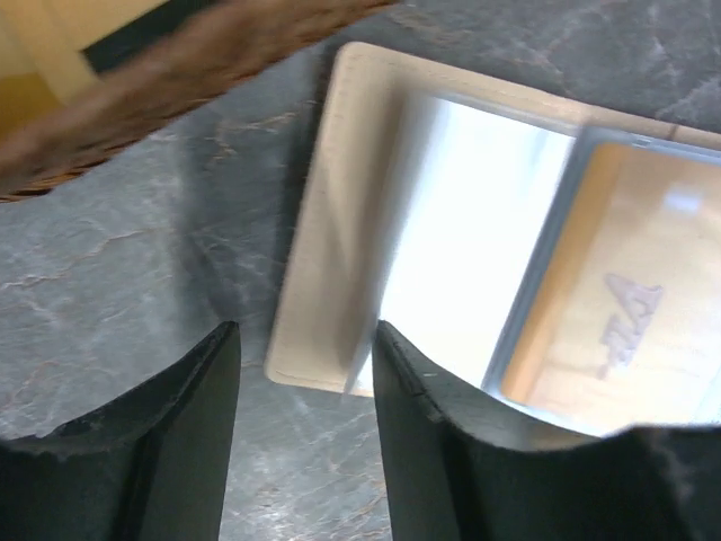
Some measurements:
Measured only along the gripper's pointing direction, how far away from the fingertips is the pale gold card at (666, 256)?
11 millimeters
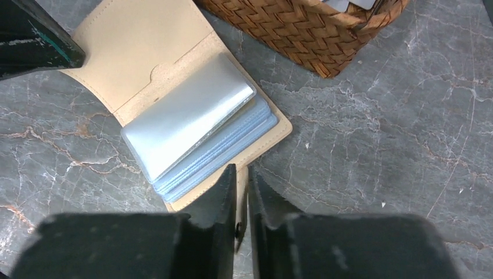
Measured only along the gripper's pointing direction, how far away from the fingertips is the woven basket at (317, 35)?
52 millimeters
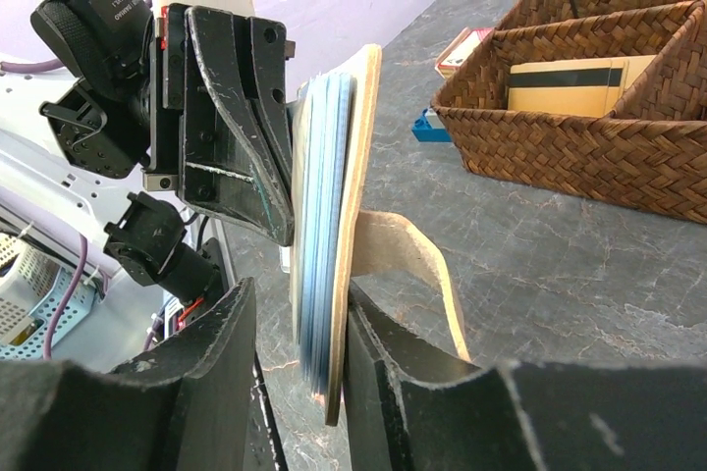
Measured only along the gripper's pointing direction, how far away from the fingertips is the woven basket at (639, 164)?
100 millimeters
